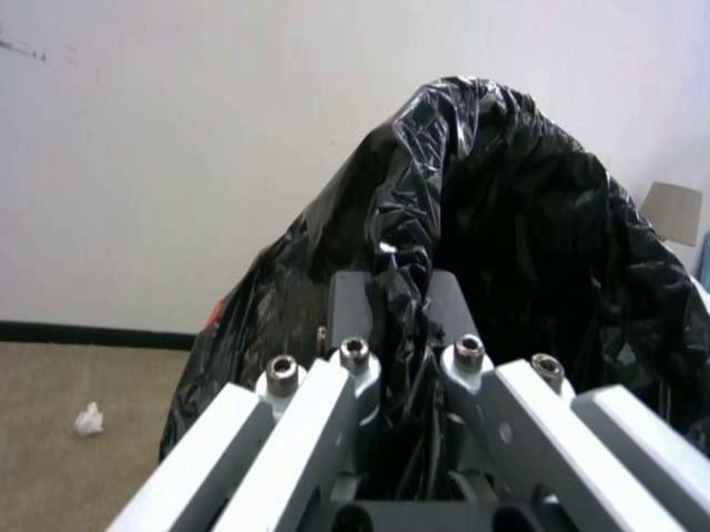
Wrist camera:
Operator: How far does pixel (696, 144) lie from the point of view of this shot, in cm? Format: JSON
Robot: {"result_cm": 225}
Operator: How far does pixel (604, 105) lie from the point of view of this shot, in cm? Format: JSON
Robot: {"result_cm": 205}
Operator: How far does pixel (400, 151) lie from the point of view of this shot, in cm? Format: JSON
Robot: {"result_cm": 14}
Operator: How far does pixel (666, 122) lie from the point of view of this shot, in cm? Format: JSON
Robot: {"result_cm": 232}
